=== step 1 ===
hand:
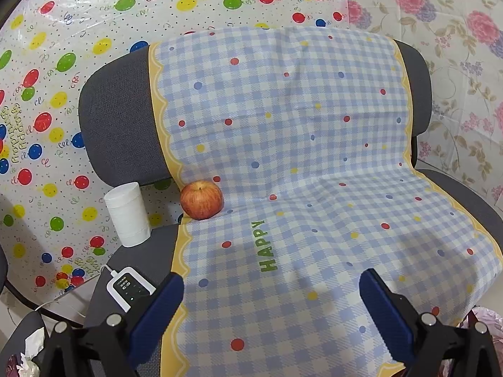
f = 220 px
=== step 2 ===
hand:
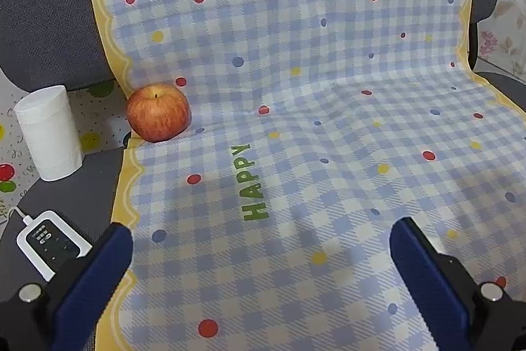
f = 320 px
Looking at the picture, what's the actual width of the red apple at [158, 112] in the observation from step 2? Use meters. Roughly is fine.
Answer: Roughly 0.08 m.
